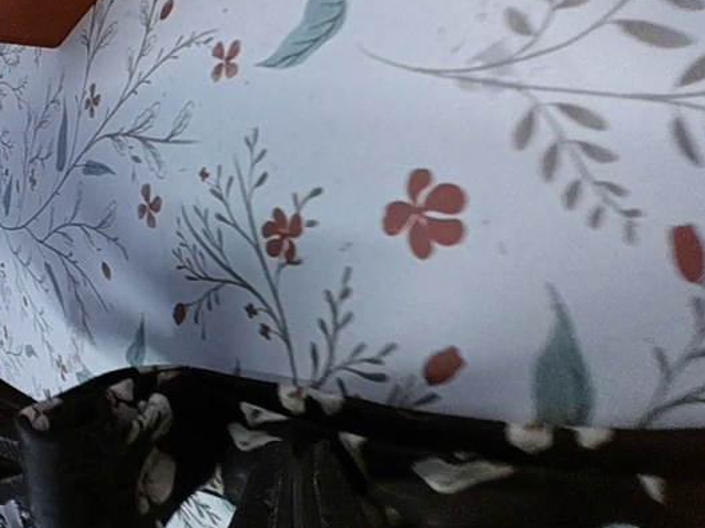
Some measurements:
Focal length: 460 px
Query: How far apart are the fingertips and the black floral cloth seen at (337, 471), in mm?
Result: Looks like 20 mm.
